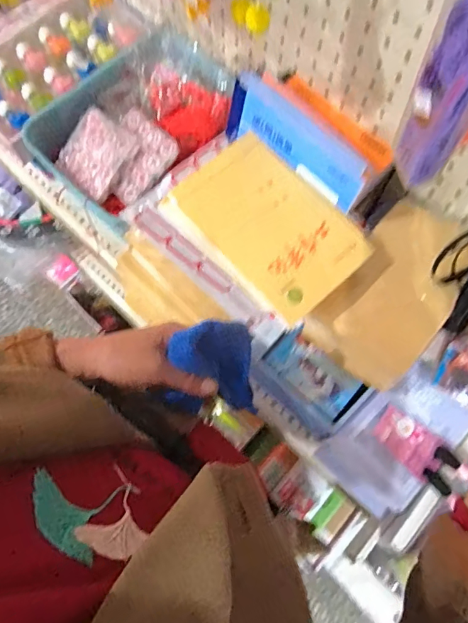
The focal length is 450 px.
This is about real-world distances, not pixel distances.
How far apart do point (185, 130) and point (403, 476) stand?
19.29 inches

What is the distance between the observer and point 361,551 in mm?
482

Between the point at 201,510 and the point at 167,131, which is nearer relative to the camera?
the point at 201,510

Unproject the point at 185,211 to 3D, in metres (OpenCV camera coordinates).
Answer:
(-0.050, -0.102, 0.469)

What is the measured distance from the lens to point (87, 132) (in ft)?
1.976

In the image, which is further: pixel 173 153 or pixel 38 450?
pixel 173 153

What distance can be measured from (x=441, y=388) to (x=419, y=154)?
27.4 cm

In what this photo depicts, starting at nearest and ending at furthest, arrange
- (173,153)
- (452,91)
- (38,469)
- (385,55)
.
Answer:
1. (38,469)
2. (452,91)
3. (385,55)
4. (173,153)

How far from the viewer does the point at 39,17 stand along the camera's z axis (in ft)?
2.145

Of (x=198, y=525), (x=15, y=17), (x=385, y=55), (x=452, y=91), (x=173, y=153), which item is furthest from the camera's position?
(x=15, y=17)

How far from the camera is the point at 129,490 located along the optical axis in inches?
9.62

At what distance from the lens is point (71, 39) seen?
677 mm

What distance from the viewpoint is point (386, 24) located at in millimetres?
421

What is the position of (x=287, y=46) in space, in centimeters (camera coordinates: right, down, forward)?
(6.3, -31.0, 53.4)

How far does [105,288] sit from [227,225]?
1.610 ft

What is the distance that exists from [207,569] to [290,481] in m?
0.468

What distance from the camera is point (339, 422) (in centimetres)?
48.4

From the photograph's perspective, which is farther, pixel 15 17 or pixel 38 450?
pixel 15 17

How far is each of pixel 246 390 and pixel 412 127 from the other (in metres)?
0.258

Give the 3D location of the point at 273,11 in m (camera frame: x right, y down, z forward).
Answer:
(0.046, -0.334, 0.511)

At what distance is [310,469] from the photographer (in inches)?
23.88

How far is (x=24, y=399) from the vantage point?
0.236 meters

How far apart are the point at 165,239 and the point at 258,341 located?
0.165 meters
